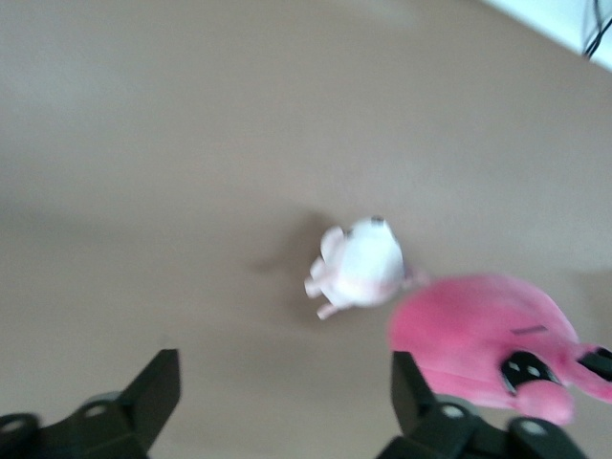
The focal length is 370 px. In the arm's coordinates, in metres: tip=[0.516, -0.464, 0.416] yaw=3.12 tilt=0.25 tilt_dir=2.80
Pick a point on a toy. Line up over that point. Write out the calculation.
Toy: at (360, 272)
Where the gripper would land: (238, 231)
Error right in the picture ≈ 0.152 m
Error up in the picture ≈ -0.045 m
Picture right, in the arm's axes = (cos(yaw), sin(yaw)) = (cos(3.12), sin(3.12)) = (-1.000, 0.022)
Picture up, in the arm's axes = (-sin(yaw), cos(yaw)) = (-0.022, -1.000)
Move = error right * picture right + error up * picture up = 0.152 * (-1.000, 0.022) + (-0.045) * (-0.022, -1.000) = (-0.151, 0.048) m
Goal = tip + move = (0.516, -0.464) + (-0.151, 0.048) = (0.365, -0.416) m
Distance to move = sqrt((-0.151)^2 + 0.048^2) = 0.158 m
Lined up already (within 0.02 m)? 0.158 >= 0.02, so no
